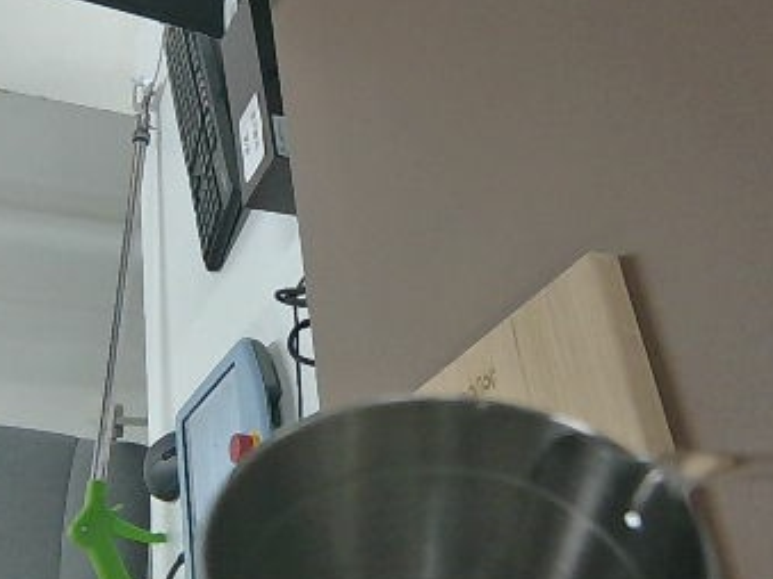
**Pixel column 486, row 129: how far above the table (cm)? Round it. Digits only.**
0

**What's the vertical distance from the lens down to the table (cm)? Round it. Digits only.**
33

